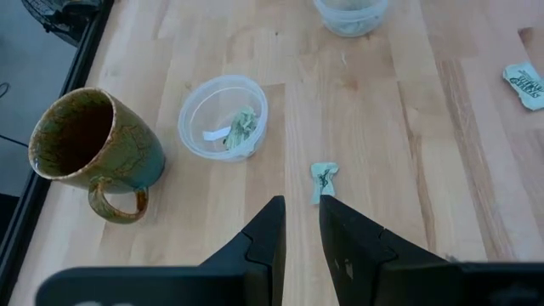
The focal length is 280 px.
The left/right displacement of the mug relative to the tool tip is 17.0 cm left.
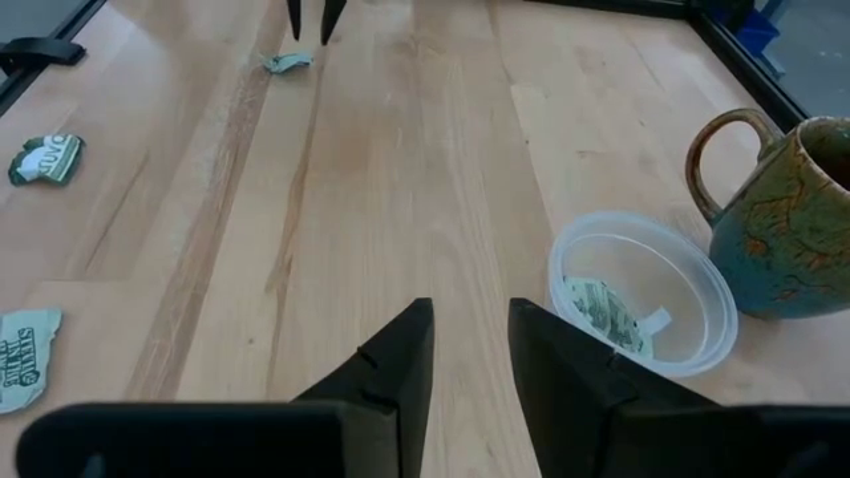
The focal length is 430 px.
The left/right displacement of the mug relative to the tool tip is 19.0 cm right.
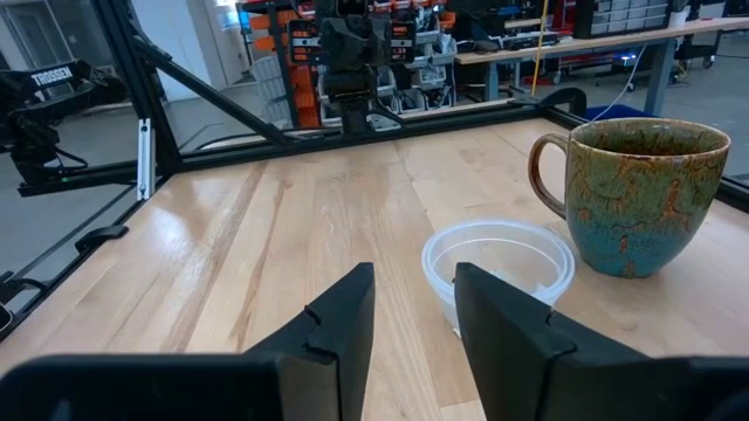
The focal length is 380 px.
The left/right displacement of the mug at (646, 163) relative to the tool tip is 16.5 cm right.
